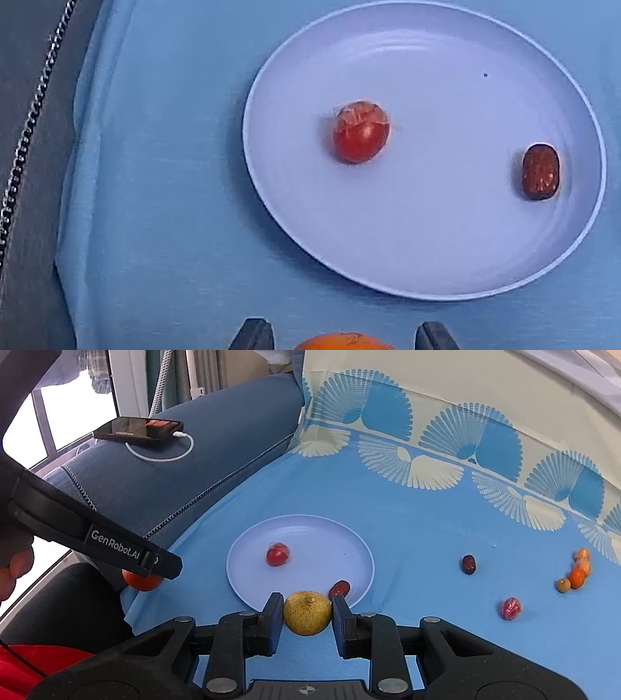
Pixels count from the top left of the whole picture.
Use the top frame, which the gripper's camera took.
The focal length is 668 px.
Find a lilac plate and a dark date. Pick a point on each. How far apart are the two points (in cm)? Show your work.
Lilac plate: at (458, 267), depth ≈ 34.2 cm
Dark date: at (541, 172), depth ≈ 36.0 cm
Offset across the image ≈ 7.0 cm
Depth offset = 36.0 − 34.2 = 1.8 cm
Distance = √(offset across the image² + depth offset²) = √(7.0² + 1.8²) = 7.2 cm
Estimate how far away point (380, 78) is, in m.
0.404
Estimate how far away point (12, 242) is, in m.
0.283
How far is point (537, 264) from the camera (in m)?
0.331
